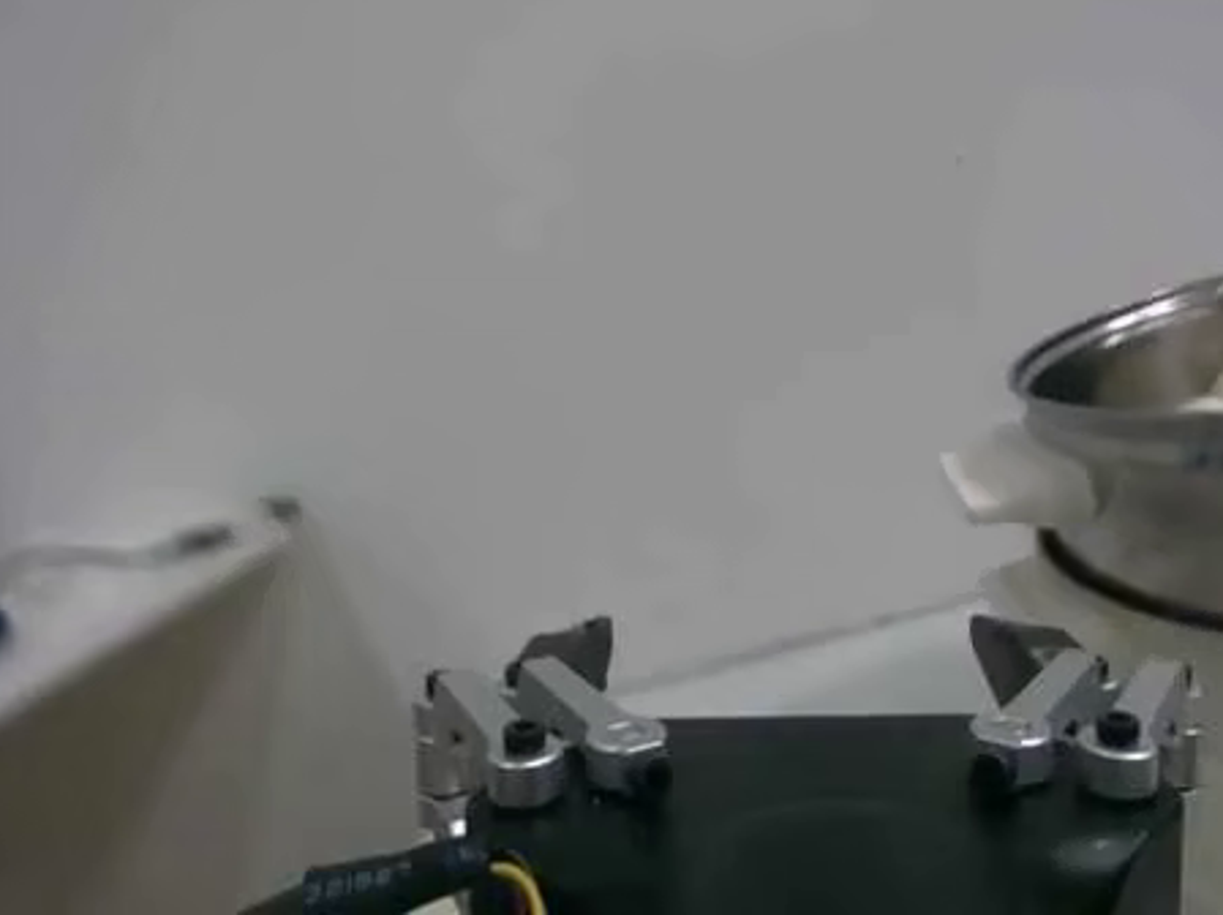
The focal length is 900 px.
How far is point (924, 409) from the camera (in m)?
0.661
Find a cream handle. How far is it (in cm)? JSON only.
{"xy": [1020, 486], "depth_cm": 32.8}
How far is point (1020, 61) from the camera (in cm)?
61.4
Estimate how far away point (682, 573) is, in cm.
68.8
